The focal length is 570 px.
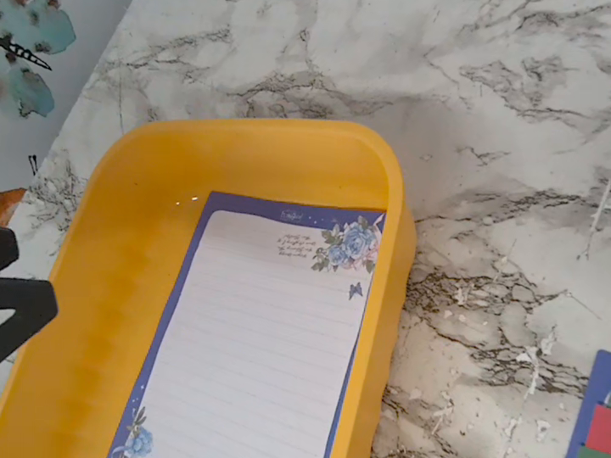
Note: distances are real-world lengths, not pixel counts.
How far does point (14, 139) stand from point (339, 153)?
1.468 feet

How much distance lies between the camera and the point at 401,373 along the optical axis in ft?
1.08

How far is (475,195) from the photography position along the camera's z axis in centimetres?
34.9

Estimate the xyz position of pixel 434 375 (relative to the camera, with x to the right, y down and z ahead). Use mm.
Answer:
(74, 79, 319)

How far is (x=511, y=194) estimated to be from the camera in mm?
338

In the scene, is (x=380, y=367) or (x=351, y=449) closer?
(x=351, y=449)

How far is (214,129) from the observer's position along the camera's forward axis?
0.38m

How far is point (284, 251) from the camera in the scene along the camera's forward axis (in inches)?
15.41

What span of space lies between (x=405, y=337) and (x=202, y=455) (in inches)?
5.81

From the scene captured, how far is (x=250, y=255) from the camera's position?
0.40 meters

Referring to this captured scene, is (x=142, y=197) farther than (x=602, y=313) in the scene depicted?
Yes

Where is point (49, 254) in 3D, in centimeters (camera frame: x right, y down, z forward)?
(-22.9, 2.3, 52.9)

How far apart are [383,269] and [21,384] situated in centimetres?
25.4

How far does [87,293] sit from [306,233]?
159 millimetres

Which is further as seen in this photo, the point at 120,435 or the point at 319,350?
the point at 120,435

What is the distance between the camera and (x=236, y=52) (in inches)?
20.16

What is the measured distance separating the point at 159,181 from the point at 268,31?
164 mm

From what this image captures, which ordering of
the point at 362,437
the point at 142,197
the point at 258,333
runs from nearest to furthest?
the point at 362,437 < the point at 258,333 < the point at 142,197

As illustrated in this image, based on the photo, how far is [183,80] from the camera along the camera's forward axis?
532mm

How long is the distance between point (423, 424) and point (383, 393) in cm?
2.9

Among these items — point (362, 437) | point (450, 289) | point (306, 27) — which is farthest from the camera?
point (306, 27)

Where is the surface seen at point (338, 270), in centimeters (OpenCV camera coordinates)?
(2.2, 2.6, 36.6)

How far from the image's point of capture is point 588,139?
328 mm
